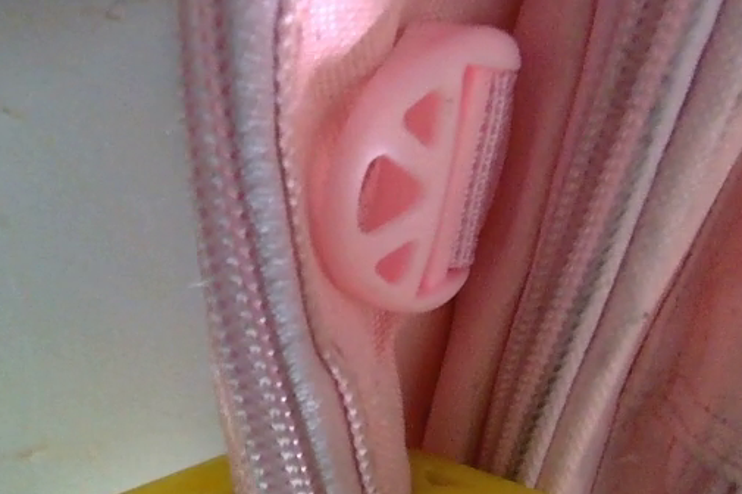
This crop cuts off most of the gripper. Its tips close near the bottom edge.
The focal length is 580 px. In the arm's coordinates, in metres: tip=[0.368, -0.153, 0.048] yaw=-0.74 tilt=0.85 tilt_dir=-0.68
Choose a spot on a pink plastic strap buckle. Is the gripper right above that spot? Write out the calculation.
Pink plastic strap buckle: at (418, 168)
Going straight down, the gripper lands at: (212, 408)
Offset right in the image ≈ 0.002 m
Offset up in the image ≈ 0.053 m
Image right, in the arm's axes = (cos(yaw), sin(yaw)) = (cos(-0.74), sin(-0.74)) = (0.738, -0.674)
Image up, in the arm's axes = (-sin(yaw), cos(yaw)) = (0.674, 0.738)
Move = offset right × image right + offset up × image up = 0.002 × (0.738, -0.674) + 0.053 × (0.674, 0.738) = (0.037, 0.038) m
Goal = tip + move = (0.368, -0.153) + (0.037, 0.038) = (0.405, -0.115) m
Length of the move = √(0.037² + 0.038²) = 0.053 m
Lined up (within 0.02 m)? 0.053 ≥ 0.02, so no
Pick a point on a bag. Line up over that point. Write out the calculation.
Bag: at (284, 280)
Going straight down, the gripper lands at: (212, 408)
Offset right in the image ≈ -0.018 m (measured in the arm's xy plane; from this camera angle, the point appears right of the landing spot)
Offset up in the image ≈ 0.045 m
Image right, in the arm's axes = (cos(yaw), sin(yaw)) = (cos(-0.74), sin(-0.74)) = (0.738, -0.674)
Image up, in the arm's axes = (-sin(yaw), cos(yaw)) = (0.674, 0.738)
Move = offset right × image right + offset up × image up = -0.018 × (0.738, -0.674) + 0.045 × (0.674, 0.738) = (0.017, 0.045) m
Goal = tip + move = (0.368, -0.153) + (0.017, 0.045) = (0.385, -0.108) m
Length of the move = √(0.017² + 0.045²) = 0.048 m
Lined up before the move (within 0.02 m)? 0.048 ≥ 0.02, so no
